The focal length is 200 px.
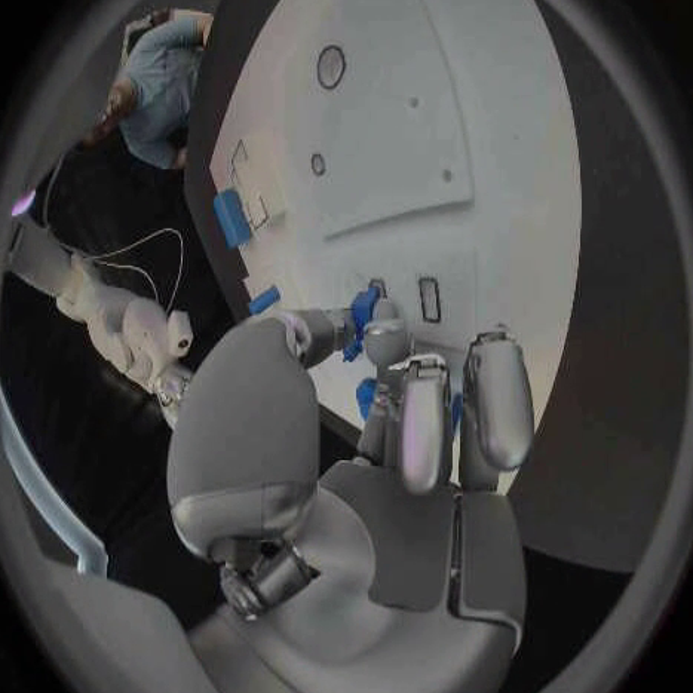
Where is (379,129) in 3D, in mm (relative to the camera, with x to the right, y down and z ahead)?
(16, -88, 79)

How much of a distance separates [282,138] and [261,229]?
0.336 feet

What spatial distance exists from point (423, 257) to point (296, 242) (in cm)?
12.2

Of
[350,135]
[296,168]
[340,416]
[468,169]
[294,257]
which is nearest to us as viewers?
[468,169]

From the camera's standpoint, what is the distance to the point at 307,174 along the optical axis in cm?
12.3

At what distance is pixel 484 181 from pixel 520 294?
0.157ft

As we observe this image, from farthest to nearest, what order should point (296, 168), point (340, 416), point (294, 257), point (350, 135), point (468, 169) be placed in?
point (340, 416)
point (294, 257)
point (296, 168)
point (350, 135)
point (468, 169)

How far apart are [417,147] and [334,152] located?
0.174 feet

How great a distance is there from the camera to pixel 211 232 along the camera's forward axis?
0.35m

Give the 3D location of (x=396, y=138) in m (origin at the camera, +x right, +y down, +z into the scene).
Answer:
(0.025, -0.081, 0.077)

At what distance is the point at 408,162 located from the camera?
7.9 cm

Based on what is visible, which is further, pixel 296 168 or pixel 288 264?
pixel 288 264

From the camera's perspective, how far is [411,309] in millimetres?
122

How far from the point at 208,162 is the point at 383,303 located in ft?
1.13

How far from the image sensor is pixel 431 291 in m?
0.11

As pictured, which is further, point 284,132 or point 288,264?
point 288,264

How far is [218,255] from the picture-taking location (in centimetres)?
38.0

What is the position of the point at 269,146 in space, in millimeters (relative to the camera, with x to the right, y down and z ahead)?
(-65, -135, 130)

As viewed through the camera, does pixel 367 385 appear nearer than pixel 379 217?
No

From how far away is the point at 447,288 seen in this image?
10.0 cm

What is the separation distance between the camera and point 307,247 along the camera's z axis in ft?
0.55

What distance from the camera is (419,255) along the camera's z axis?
0.10 meters

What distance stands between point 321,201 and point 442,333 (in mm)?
108
